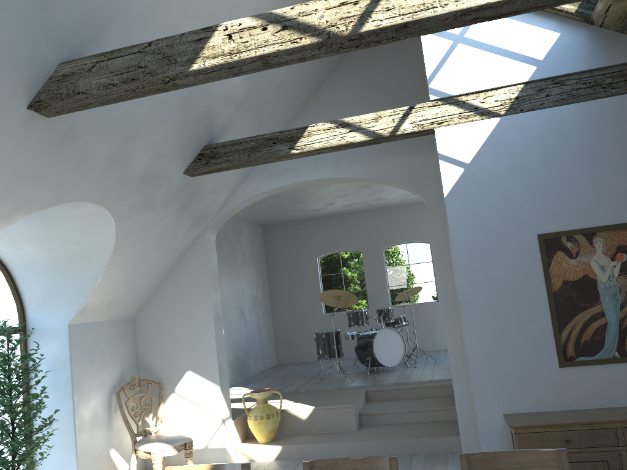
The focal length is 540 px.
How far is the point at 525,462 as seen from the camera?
8.01 feet

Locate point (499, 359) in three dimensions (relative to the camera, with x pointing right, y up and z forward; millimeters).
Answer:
(1478, -991, 4320)

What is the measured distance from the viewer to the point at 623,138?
167 inches

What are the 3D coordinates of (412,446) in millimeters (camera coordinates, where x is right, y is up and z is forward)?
(1079, -2294, 5888)

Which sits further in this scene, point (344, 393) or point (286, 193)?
point (286, 193)

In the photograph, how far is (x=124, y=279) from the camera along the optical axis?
568 cm

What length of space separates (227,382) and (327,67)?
3.81 meters

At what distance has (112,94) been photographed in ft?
10.4

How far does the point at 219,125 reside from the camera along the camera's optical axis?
5.07 meters

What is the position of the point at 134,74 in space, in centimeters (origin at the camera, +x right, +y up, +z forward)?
(-101, 91, 307)

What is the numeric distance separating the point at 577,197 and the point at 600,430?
174 centimetres

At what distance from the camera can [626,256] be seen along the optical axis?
416cm

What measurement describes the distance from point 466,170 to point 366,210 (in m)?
6.62

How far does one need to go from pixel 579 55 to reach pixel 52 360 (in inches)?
218

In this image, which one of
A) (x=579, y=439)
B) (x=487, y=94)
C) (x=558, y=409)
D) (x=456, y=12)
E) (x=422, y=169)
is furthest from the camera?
(x=422, y=169)

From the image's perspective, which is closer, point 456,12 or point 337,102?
point 456,12

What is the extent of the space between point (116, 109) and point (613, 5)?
12.1 feet

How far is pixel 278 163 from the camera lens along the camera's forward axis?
6257 millimetres

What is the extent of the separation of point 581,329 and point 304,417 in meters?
3.62

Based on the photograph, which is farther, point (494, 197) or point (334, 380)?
point (334, 380)

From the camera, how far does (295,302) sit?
11390 millimetres

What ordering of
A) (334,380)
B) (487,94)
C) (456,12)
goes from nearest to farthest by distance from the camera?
1. (456,12)
2. (487,94)
3. (334,380)

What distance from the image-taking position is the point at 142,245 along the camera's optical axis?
5496 millimetres
